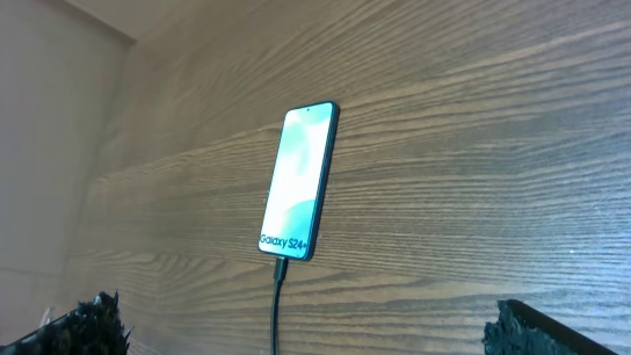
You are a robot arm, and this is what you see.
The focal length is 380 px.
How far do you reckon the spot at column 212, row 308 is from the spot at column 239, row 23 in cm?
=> Looks like 42.3 cm.
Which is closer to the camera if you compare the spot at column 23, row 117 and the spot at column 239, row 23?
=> The spot at column 239, row 23 is in front.
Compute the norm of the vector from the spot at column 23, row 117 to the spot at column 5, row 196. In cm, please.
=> The distance is about 18.2 cm.
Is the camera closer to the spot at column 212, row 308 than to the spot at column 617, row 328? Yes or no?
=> no
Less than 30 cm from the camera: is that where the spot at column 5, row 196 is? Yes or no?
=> no
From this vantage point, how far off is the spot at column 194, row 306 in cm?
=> I'd say 45.6 cm.
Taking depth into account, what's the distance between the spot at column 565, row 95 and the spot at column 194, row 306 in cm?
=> approx 43.1 cm
